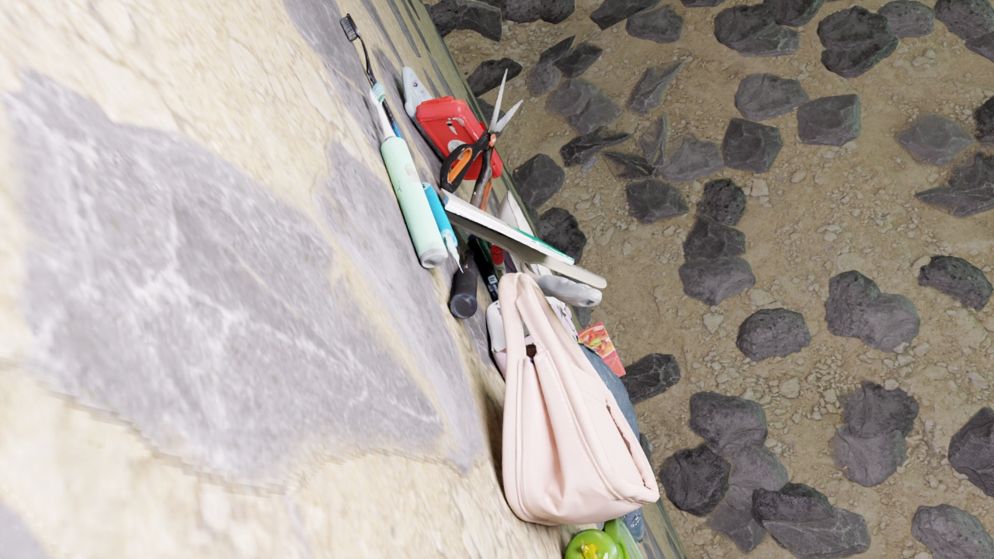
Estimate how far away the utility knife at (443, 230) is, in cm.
70.9
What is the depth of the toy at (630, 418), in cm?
99.7
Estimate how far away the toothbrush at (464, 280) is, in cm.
76.4
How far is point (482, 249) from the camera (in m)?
1.000
